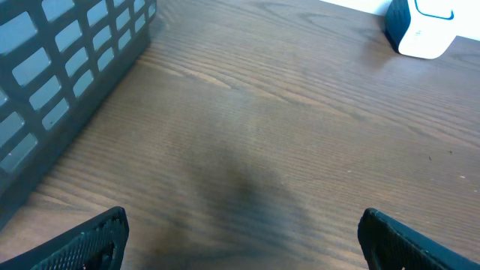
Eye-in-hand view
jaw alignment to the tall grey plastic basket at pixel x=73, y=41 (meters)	0.119 to the left; 0.057 up
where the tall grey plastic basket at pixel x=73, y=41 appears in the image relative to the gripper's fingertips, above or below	above
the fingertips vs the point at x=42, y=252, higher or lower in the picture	higher
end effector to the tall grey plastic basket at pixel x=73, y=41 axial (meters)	0.113
